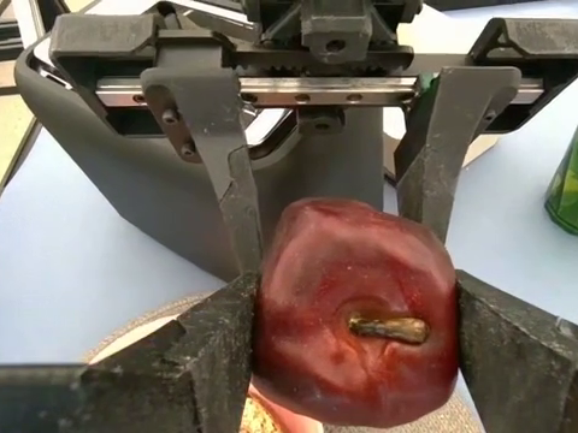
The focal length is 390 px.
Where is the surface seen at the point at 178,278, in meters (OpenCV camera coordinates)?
(-0.098, 0.056, 0.354)

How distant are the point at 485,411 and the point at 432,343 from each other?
0.055ft

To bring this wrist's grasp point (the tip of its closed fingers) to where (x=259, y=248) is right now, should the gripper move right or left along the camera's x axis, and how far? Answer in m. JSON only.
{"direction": "left", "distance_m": 0.027}

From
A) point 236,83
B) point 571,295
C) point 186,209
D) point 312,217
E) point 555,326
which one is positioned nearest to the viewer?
point 555,326

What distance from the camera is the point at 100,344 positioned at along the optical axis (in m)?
0.330

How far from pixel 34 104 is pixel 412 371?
283mm

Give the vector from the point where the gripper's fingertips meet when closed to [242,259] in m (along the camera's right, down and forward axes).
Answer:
(-0.032, -0.005, 0.019)

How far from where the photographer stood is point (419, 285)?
8.7 cm

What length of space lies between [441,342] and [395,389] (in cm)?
1.5

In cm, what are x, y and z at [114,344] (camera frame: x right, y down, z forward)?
(-13.3, 9.9, 30.3)

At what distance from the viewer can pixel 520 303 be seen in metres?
0.078

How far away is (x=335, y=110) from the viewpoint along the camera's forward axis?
0.163 meters

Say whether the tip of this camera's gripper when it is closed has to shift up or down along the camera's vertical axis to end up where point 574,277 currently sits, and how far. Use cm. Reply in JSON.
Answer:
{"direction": "down", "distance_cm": 3.1}

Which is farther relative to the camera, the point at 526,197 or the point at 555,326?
the point at 526,197

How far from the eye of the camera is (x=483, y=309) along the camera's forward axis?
7.8 cm

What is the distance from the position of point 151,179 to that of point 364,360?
0.192m

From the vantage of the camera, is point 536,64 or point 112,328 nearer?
point 536,64

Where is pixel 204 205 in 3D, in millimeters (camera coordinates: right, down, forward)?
(-47, -6, 221)

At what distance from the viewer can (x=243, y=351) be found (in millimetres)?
84

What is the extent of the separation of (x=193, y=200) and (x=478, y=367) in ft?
0.588

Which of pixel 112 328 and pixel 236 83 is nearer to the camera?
pixel 236 83

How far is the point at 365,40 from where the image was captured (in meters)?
0.128

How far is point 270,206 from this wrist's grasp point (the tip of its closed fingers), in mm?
95

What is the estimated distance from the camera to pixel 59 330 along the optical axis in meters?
0.346

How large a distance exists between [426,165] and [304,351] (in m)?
0.079

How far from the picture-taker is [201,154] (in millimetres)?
133

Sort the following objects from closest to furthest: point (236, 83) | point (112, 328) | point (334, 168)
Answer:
point (236, 83), point (334, 168), point (112, 328)
